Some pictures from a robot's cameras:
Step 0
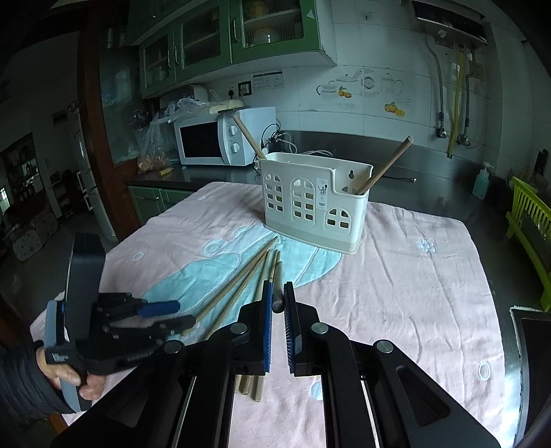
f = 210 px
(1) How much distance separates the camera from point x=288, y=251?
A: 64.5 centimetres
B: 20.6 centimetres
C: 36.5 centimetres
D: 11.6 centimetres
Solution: C: 36.5 centimetres
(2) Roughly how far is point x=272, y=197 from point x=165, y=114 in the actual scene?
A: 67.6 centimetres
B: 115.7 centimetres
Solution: B: 115.7 centimetres
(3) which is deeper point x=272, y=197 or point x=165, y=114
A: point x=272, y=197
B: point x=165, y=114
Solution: B: point x=165, y=114
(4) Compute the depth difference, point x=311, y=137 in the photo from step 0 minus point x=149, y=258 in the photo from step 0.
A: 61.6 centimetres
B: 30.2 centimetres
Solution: A: 61.6 centimetres
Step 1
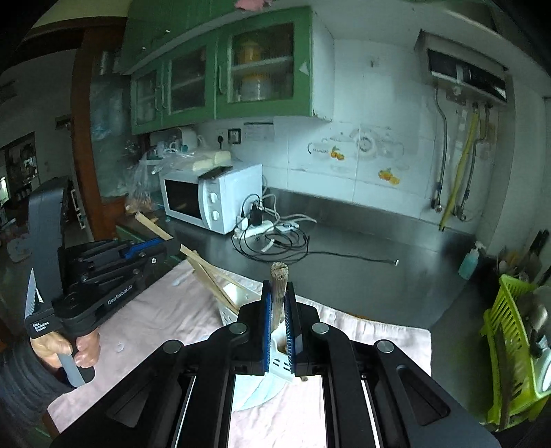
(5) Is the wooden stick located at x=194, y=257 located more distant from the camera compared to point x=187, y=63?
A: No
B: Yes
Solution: A: No
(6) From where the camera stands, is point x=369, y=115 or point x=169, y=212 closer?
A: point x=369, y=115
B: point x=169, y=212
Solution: A: point x=369, y=115
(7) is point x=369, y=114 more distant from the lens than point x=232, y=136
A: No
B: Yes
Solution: A: No
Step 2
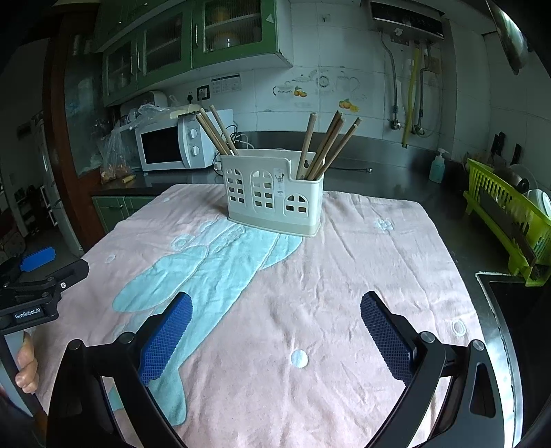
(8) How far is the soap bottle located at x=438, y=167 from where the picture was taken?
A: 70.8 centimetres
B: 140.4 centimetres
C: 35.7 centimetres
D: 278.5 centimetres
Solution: A: 70.8 centimetres
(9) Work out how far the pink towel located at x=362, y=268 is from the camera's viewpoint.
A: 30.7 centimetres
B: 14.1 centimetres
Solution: A: 30.7 centimetres
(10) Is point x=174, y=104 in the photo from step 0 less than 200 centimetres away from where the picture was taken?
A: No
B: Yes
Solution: B: Yes
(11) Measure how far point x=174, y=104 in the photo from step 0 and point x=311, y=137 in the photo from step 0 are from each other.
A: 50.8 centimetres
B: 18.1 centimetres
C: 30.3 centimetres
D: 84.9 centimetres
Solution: D: 84.9 centimetres
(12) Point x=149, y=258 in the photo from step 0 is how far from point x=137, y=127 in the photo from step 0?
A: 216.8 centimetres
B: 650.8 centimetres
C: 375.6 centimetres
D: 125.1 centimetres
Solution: D: 125.1 centimetres
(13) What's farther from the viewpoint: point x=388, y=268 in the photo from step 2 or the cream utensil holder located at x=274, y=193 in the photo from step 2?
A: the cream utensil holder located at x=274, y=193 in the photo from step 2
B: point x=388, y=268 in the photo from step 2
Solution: A: the cream utensil holder located at x=274, y=193 in the photo from step 2
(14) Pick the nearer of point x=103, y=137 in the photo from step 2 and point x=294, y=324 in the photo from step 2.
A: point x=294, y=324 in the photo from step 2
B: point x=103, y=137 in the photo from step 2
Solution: A: point x=294, y=324 in the photo from step 2
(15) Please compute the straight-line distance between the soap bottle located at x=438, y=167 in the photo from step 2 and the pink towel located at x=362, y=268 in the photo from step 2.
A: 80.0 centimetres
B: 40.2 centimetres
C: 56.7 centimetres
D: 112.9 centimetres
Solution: A: 80.0 centimetres
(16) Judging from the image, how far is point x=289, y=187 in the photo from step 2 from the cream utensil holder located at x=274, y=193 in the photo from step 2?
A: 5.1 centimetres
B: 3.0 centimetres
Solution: B: 3.0 centimetres
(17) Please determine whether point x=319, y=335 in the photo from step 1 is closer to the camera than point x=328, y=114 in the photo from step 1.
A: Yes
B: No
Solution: A: Yes
